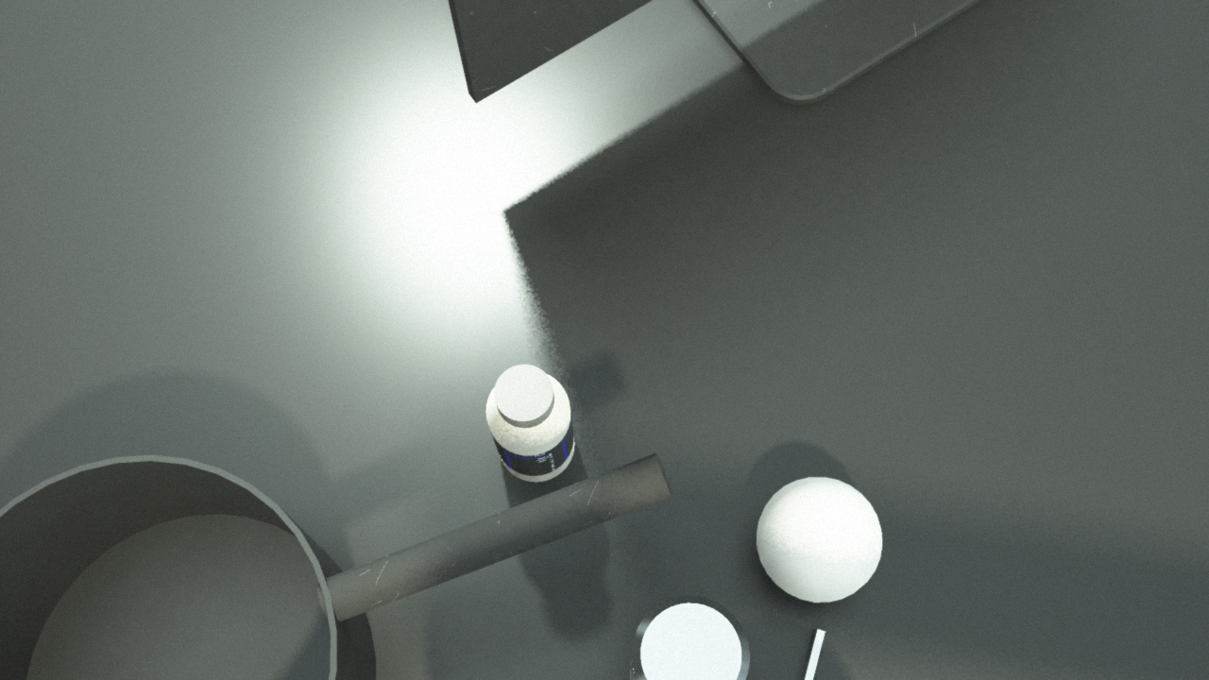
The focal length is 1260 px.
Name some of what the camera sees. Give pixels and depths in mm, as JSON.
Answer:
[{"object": "bottle", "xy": [531, 423], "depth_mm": 638}]

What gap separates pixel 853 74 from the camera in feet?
2.636

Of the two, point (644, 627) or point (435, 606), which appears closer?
point (644, 627)

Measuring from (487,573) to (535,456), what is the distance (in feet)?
0.274

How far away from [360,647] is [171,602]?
0.129m

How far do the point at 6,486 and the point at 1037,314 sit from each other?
0.614 meters

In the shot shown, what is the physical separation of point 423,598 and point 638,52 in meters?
0.372

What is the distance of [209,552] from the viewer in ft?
2.331

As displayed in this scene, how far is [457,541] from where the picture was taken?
0.587 metres

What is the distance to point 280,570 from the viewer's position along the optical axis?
70.7 centimetres

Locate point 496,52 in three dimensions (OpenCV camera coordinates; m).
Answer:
(-0.059, -0.157, 0.691)

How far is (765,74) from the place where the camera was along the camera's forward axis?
0.803 meters

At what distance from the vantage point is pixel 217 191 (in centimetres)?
79.1

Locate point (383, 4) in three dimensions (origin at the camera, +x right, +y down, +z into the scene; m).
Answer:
(-0.146, -0.222, 0.836)

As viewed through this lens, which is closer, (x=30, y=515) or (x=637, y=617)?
(x=30, y=515)

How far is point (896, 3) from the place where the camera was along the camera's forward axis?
0.819 metres

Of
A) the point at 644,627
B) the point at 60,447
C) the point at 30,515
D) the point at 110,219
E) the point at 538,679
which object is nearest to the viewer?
the point at 644,627

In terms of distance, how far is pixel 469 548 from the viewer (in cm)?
58.5
